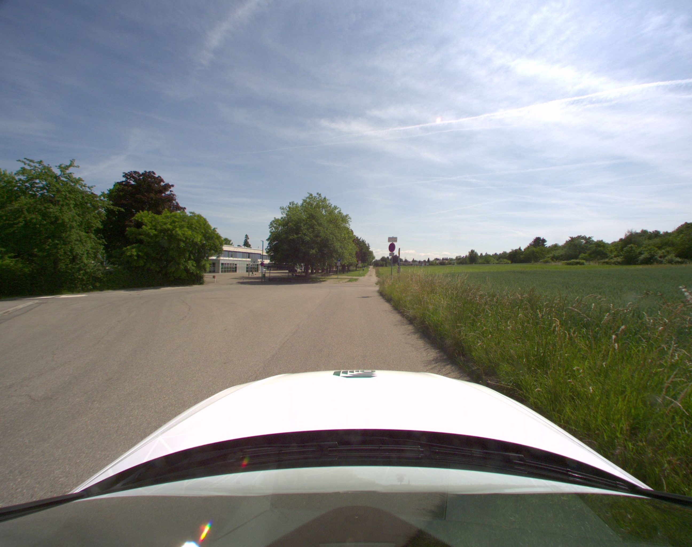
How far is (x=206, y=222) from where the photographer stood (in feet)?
115

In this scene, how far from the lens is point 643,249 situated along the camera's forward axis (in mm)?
58386

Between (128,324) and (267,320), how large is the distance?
14.0 feet

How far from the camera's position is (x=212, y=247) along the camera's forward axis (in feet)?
110

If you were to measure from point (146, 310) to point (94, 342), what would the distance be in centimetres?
603

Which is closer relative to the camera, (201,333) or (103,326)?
(201,333)

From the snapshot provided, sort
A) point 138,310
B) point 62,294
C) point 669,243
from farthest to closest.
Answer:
point 669,243 → point 62,294 → point 138,310

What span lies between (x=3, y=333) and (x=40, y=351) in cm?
391

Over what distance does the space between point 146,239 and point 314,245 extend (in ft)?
61.7

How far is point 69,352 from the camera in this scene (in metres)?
5.31

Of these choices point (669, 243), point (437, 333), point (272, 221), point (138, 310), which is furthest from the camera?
point (669, 243)

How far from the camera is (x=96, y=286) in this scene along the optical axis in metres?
25.0

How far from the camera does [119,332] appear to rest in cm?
705

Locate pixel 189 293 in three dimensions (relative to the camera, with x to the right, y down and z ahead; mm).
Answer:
(-14327, 1848, 22952)

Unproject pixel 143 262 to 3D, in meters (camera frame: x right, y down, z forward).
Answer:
(-22.17, -1.00, 27.66)

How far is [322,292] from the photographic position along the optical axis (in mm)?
20132

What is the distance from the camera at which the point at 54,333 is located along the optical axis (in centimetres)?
721

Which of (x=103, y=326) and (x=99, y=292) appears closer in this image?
(x=103, y=326)

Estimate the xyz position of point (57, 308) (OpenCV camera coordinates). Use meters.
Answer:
(-15.07, 1.84, 13.32)

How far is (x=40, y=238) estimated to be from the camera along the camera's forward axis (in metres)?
21.7

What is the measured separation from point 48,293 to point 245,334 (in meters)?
30.0

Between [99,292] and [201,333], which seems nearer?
[201,333]

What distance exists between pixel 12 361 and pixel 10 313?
427 inches
